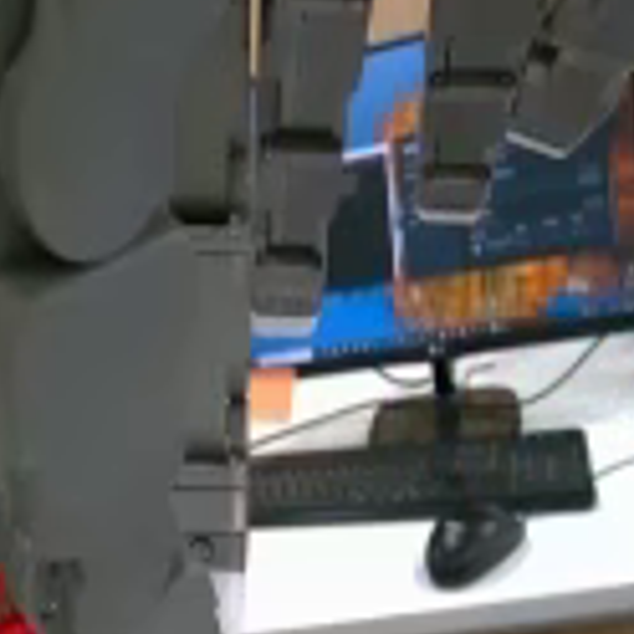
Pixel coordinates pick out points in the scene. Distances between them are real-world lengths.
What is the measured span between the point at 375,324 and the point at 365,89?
0.779 ft

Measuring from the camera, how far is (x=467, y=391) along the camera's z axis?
40.51 inches

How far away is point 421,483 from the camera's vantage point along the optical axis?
2.561 feet

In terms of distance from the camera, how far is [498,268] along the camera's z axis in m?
0.922

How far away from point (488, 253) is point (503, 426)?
17.1 cm

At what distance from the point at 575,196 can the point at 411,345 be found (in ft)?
0.814

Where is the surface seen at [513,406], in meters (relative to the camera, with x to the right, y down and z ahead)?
(0.267, 0.093, 0.955)

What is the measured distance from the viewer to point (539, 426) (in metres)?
0.903

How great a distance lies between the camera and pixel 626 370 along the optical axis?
105.0 cm

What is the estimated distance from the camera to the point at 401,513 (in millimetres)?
743

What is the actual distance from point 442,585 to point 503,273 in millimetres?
402

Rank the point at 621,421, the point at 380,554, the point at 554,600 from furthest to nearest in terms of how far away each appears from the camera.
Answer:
the point at 621,421, the point at 380,554, the point at 554,600

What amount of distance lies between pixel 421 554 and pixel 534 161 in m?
0.437

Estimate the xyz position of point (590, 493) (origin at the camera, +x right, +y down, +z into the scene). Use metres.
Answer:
(0.272, 0.133, 0.695)

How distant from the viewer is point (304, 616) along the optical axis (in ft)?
2.003

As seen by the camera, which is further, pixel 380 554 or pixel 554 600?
pixel 380 554

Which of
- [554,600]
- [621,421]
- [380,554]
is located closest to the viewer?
[554,600]

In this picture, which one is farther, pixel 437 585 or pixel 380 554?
pixel 380 554

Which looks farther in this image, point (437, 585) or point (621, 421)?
point (621, 421)

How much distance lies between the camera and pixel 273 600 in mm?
640

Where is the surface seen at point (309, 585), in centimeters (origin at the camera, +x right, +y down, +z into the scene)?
(-0.7, 19.3, 65.5)

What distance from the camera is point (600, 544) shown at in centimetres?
62.7

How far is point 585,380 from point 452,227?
0.288m
